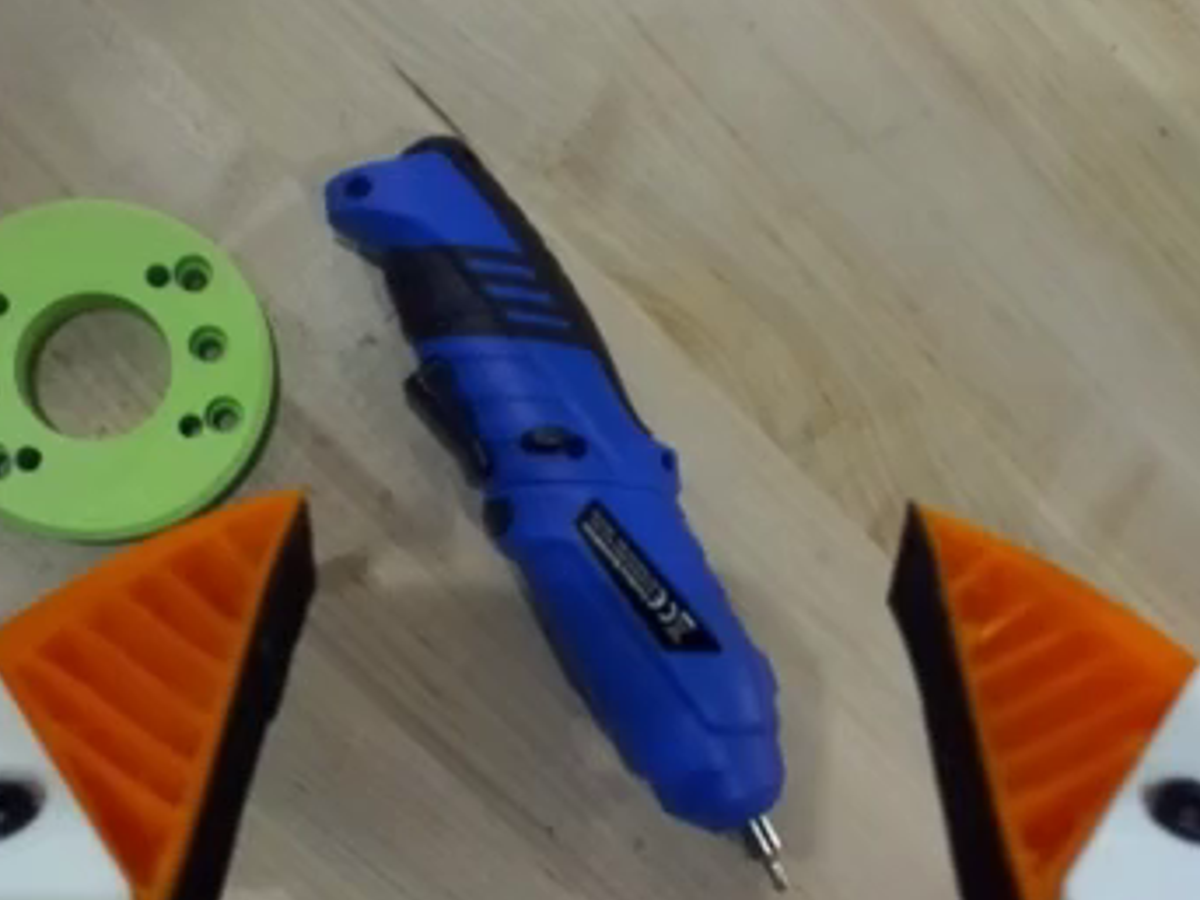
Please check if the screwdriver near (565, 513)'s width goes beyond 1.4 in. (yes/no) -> yes
